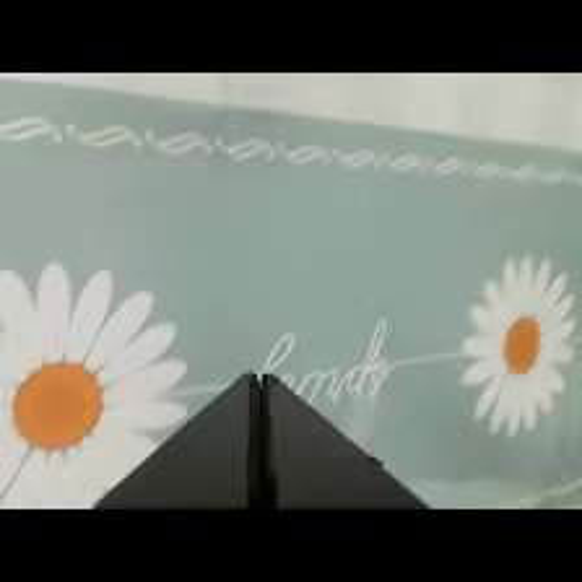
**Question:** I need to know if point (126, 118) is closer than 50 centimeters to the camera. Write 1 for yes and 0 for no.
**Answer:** 1

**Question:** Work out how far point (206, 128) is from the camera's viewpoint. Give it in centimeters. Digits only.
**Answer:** 29.8

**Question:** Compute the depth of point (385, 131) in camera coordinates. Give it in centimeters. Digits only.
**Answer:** 35.6

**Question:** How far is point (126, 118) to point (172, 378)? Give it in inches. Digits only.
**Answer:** 4.8

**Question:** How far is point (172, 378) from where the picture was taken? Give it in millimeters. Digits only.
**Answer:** 298

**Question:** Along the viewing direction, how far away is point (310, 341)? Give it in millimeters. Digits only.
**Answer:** 340

